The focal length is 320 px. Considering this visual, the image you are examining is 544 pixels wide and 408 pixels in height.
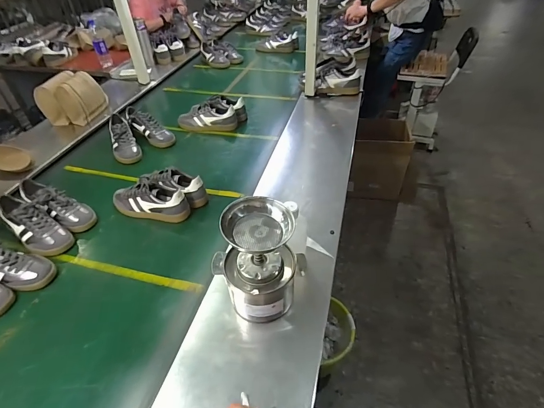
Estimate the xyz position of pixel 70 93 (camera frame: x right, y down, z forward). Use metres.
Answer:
(-0.798, -0.438, 1.263)

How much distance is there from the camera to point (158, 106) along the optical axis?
5.783 ft

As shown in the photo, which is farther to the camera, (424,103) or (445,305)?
(424,103)

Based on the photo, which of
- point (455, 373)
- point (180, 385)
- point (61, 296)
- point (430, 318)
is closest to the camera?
point (180, 385)

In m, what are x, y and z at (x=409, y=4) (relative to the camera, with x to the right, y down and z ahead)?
(0.807, -1.169, 1.869)

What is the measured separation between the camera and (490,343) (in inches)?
53.29

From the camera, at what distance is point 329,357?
1173 mm

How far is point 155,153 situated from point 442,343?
143.5 cm

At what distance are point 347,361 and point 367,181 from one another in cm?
102.4

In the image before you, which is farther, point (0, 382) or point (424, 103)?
point (424, 103)

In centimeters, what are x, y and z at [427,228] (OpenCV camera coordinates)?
(89.1, 13.8, 182.7)

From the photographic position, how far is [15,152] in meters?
1.093

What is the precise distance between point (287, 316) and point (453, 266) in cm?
133.8

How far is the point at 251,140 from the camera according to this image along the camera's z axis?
4.187 feet

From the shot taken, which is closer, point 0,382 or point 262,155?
point 0,382

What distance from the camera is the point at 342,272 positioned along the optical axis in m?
1.653

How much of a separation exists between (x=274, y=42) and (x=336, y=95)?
82.2 centimetres

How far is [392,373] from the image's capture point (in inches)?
49.44

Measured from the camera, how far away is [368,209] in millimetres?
1899

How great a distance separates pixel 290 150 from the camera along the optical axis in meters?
1.144

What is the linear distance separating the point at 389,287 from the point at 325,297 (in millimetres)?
959

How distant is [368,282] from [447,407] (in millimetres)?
567

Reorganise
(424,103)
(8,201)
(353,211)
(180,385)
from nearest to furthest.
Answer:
(180,385), (8,201), (353,211), (424,103)
